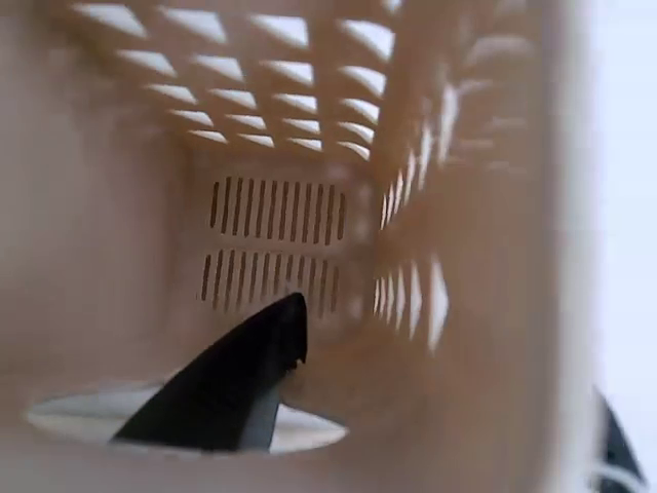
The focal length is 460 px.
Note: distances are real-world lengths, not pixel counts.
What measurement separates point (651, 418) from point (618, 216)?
0.09m

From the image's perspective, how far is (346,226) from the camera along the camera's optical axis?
0.20 metres

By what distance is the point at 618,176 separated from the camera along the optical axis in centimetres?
19.9

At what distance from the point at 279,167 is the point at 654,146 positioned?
0.526 ft

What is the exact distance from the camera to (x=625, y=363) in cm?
20.0

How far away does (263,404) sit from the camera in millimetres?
100

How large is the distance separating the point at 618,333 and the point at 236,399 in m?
0.18

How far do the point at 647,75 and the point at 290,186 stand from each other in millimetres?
159

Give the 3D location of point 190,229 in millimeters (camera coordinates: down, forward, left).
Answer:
(-5, 207, 59)

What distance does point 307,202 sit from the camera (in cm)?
20.2

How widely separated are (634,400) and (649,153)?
0.347ft

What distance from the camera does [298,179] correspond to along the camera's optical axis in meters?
0.20

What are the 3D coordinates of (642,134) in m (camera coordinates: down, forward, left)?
(-0.045, 0.199, -0.136)

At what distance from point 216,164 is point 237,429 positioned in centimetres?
13.9

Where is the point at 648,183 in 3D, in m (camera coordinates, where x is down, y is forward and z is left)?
(-0.024, 0.199, -0.138)

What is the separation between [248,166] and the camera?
20.5 centimetres

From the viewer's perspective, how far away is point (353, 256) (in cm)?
20.2

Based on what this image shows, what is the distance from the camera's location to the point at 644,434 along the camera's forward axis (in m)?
0.20
